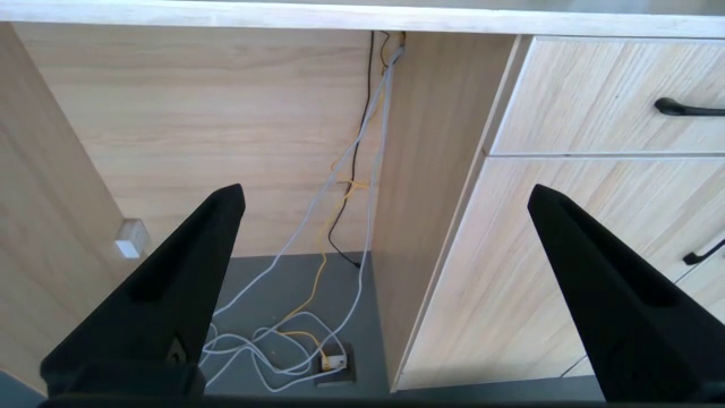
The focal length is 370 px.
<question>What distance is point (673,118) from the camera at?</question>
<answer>Point (673,118) sits about 38.7 cm away.</answer>
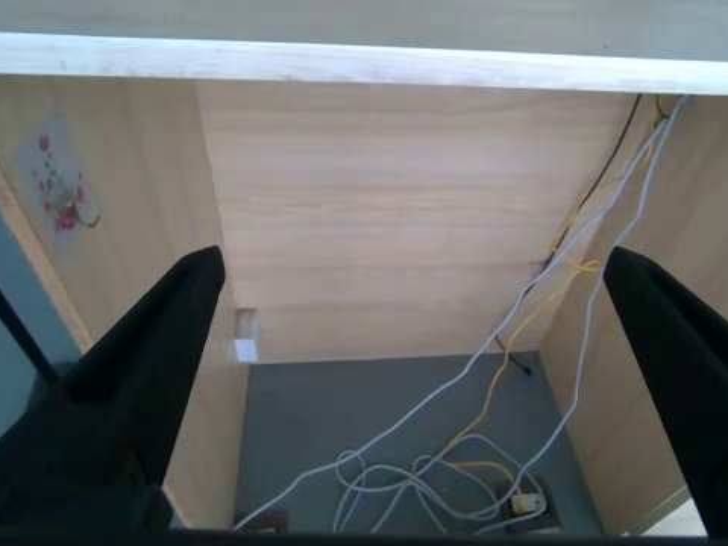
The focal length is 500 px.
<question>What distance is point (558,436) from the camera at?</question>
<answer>Point (558,436) sits about 111.0 cm away.</answer>
